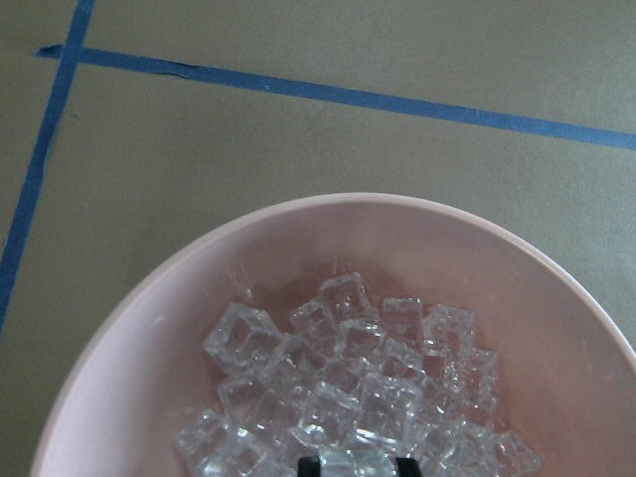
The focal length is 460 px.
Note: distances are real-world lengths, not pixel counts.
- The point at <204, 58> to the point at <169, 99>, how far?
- ~3.4cm.
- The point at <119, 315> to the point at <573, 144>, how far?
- ~27.3cm.
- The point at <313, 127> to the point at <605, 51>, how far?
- ~20.3cm.
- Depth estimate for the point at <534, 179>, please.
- ~27.6cm.
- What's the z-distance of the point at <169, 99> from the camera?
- ~26.5cm.
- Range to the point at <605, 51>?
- ~30.1cm.
